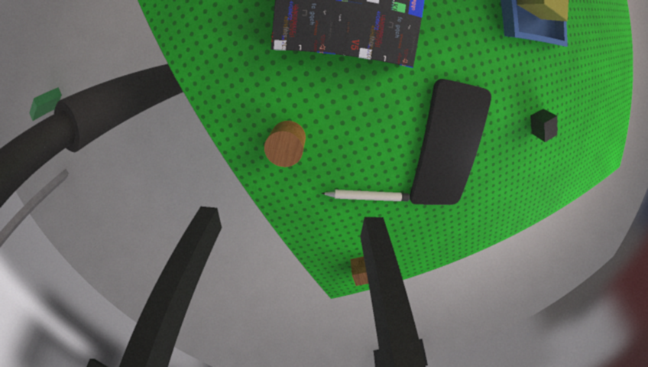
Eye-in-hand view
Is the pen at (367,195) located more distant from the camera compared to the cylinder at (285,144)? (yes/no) yes
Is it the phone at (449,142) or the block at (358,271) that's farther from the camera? block
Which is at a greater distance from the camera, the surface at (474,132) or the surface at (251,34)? surface at (474,132)
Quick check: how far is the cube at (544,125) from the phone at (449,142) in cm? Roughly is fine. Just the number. 14
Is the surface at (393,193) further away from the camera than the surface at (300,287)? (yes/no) no
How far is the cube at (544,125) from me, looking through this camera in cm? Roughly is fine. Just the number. 20
